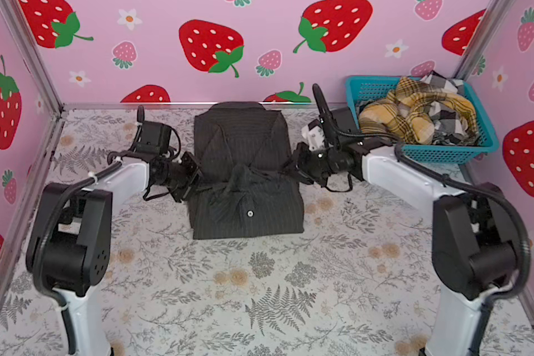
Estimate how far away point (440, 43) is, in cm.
110.9
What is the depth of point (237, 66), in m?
1.169
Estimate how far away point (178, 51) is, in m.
1.126
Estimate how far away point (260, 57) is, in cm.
115.3
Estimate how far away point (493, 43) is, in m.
1.056
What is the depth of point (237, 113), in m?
1.188
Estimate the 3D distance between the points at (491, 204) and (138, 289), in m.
0.688
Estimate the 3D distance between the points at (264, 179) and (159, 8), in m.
0.505
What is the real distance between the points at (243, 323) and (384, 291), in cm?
31.3
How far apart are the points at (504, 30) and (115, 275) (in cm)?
110.1
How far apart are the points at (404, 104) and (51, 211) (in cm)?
93.0
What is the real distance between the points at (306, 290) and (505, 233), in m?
0.451
